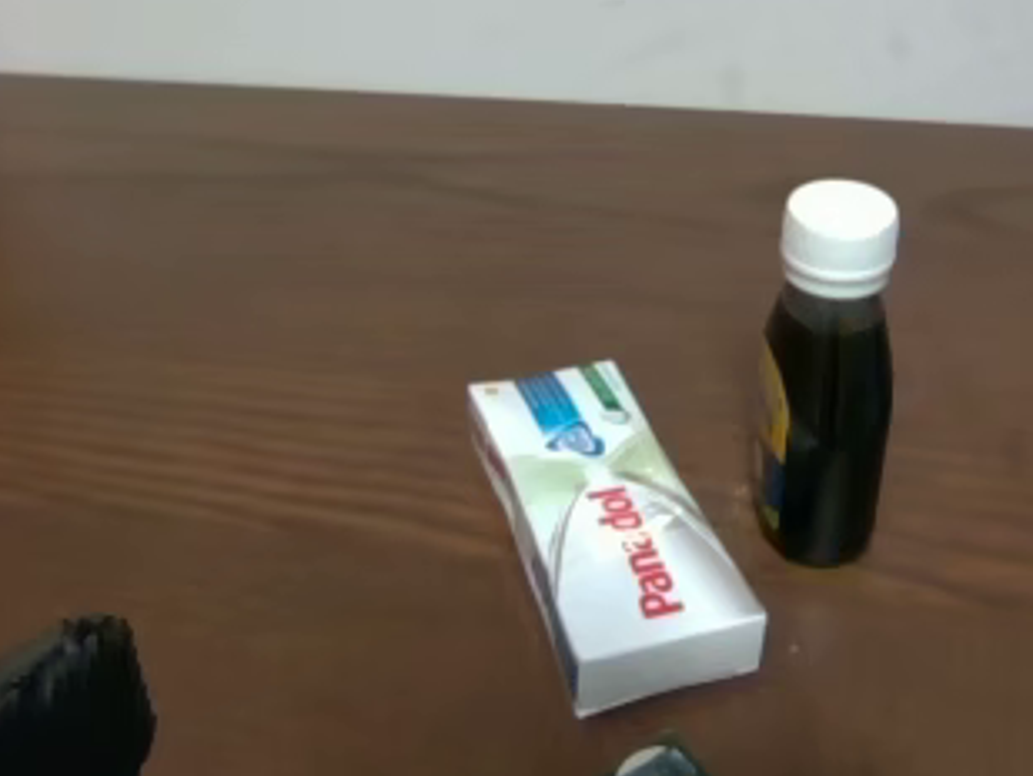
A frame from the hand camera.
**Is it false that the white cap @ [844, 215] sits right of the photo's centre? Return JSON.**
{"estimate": "no"}

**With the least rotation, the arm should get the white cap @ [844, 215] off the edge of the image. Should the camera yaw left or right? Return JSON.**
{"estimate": "left"}

